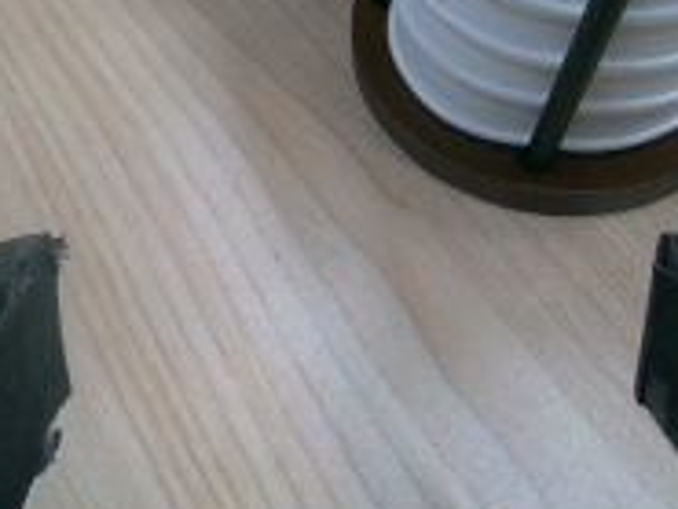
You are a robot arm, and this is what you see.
Give the depth of pixel (635, 75) relative to the camera. Report lengths in mm. No need to be exact. Just the number. 168
Can you tell if pixel (1, 181) is closer to the camera than pixel (632, 463)? no
How far into the scene is pixel (247, 338), counting from the camera, in mm? No need to be exact. Just the number. 187
Now find how far pixel (1, 181) is from pixel (632, 463). Report lengths in mm. No need to be exact. Just the number. 169
Looking at this photo, would you say pixel (676, 309) is nearer to the camera than pixel (265, 507)? yes
Estimate the real-world distance between pixel (265, 507) and pixel (676, 309). Report lengths in mm. No need to be exact. Just the number. 106
What's the depth to pixel (423, 298), in mm? No need to be exact. Just the number. 191
